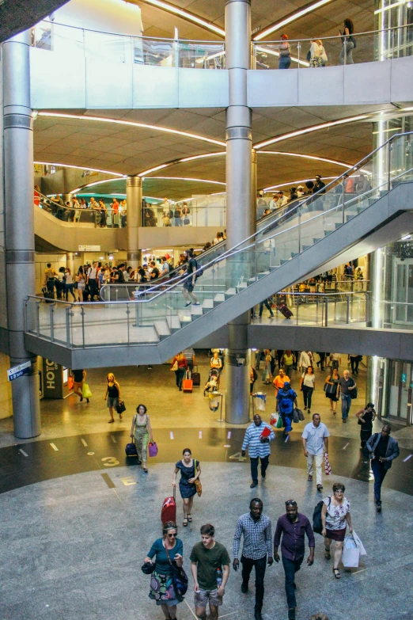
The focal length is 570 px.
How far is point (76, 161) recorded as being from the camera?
2231 cm

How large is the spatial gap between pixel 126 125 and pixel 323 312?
8065 mm

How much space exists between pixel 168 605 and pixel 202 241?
76.8 feet

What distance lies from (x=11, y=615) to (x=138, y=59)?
13333mm

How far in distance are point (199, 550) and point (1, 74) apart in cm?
1284

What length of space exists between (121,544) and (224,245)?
986cm

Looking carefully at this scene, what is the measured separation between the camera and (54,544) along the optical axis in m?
9.02

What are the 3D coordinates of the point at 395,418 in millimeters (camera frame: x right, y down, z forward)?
(5344, 3070, 16047)

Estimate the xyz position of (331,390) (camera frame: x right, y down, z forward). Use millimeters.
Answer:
(3510, 2259, 15859)

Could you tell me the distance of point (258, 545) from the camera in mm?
6762

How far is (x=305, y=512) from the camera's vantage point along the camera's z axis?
9922 mm

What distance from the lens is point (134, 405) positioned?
1739 cm

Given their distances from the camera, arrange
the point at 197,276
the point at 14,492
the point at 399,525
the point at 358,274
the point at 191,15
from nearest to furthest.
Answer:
the point at 399,525, the point at 14,492, the point at 197,276, the point at 191,15, the point at 358,274

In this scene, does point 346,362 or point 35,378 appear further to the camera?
point 346,362

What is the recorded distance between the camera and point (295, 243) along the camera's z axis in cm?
1311

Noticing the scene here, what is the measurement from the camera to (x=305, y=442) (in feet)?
35.4

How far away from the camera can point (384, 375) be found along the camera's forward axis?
16281mm

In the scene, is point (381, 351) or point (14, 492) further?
point (381, 351)

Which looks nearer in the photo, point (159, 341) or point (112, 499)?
point (112, 499)

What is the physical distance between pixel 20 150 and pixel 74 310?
469cm

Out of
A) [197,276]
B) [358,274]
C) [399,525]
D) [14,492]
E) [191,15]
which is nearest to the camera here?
[399,525]

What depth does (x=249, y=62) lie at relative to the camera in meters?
15.3

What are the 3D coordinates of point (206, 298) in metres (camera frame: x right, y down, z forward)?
(-0.01, -0.28, 13.23)
